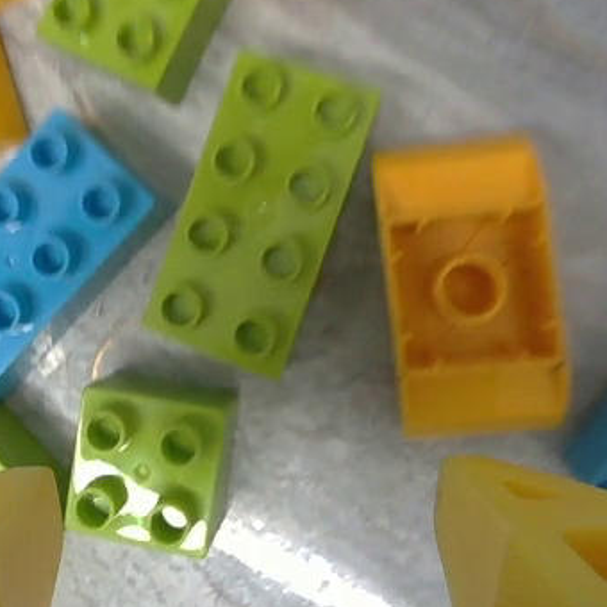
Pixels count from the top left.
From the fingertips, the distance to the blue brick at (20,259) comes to 8.3 cm.
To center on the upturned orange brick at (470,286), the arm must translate right.
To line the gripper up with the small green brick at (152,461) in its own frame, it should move 1.9 cm to the left and 3.4 cm down.
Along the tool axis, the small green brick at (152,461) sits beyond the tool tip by 4.2 cm.
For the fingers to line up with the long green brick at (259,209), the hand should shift 0.3 cm to the right.
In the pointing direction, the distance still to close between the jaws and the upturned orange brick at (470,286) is 5.0 cm.
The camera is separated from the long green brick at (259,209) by 14.5 cm.
